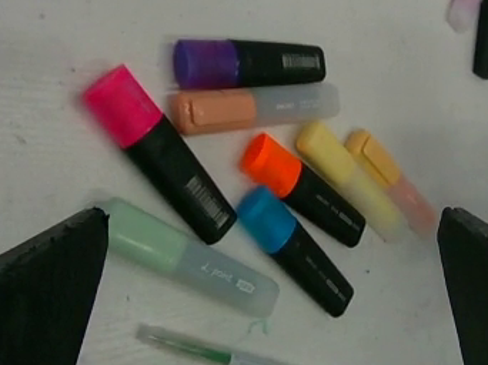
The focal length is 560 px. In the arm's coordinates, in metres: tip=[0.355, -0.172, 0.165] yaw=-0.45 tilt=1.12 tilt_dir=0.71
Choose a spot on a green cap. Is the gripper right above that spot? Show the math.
Green cap: at (141, 237)
Going straight down, the gripper lands at: (82, 209)
Gap right in the picture ≈ 0.023 m
Gap up in the picture ≈ -0.013 m
Picture right, in the arm's axes = (cos(yaw), sin(yaw)) = (cos(-0.45), sin(-0.45)) = (0.900, -0.435)
Picture up, in the arm's axes = (-sin(yaw), cos(yaw)) = (0.435, 0.900)
Move = gap right × picture right + gap up × picture up = 0.023 × (0.900, -0.435) + (-0.013) × (0.435, 0.900) = (0.015, -0.022) m
Target = tip + move = (0.355, -0.172) + (0.015, -0.022) = (0.370, -0.194) m
Length of the move = √(0.015² + (-0.022)²) = 0.027 m
Lined up (within 0.02 m)? 0.027 ≥ 0.02, so no
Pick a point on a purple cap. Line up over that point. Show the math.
Purple cap: at (206, 64)
Going straight down, the gripper lands at: (82, 209)
Gap right in the picture ≈ 0.055 m
Gap up in the picture ≈ 0.077 m
Picture right, in the arm's axes = (cos(yaw), sin(yaw)) = (cos(-0.45), sin(-0.45)) = (0.900, -0.435)
Picture up, in the arm's axes = (-sin(yaw), cos(yaw)) = (0.435, 0.900)
Move = gap right × picture right + gap up × picture up = 0.055 × (0.900, -0.435) + 0.077 × (0.435, 0.900) = (0.083, 0.045) m
Target = tip + move = (0.355, -0.172) + (0.083, 0.045) = (0.438, -0.127) m
Length of the move = √(0.083² + 0.045²) = 0.094 m
Lined up already (within 0.02 m)? 0.094 ≥ 0.02, so no
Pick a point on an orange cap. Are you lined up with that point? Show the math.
Orange cap: at (268, 164)
Going straight down, the gripper lands at: (82, 209)
Gap right in the picture ≈ 0.100 m
Gap up in the picture ≈ 0.026 m
Picture right, in the arm's axes = (cos(yaw), sin(yaw)) = (cos(-0.45), sin(-0.45)) = (0.900, -0.435)
Picture up, in the arm's axes = (-sin(yaw), cos(yaw)) = (0.435, 0.900)
Move = gap right × picture right + gap up × picture up = 0.100 × (0.900, -0.435) + 0.026 × (0.435, 0.900) = (0.101, -0.020) m
Target = tip + move = (0.355, -0.172) + (0.101, -0.020) = (0.456, -0.192) m
Length of the move = √(0.101² + (-0.020)²) = 0.103 m
Lined up (within 0.02 m)? 0.103 ≥ 0.02, so no
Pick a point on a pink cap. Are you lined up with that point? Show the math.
Pink cap: at (117, 100)
Going straight down, the gripper lands at: (82, 209)
Gap right in the picture ≈ 0.008 m
Gap up in the picture ≈ 0.052 m
Picture right, in the arm's axes = (cos(yaw), sin(yaw)) = (cos(-0.45), sin(-0.45)) = (0.900, -0.435)
Picture up, in the arm's axes = (-sin(yaw), cos(yaw)) = (0.435, 0.900)
Move = gap right × picture right + gap up × picture up = 0.008 × (0.900, -0.435) + 0.052 × (0.435, 0.900) = (0.030, 0.043) m
Target = tip + move = (0.355, -0.172) + (0.030, 0.043) = (0.385, -0.129) m
Length of the move = √(0.030² + 0.043²) = 0.052 m
Lined up (within 0.02 m)? 0.052 ≥ 0.02, so no
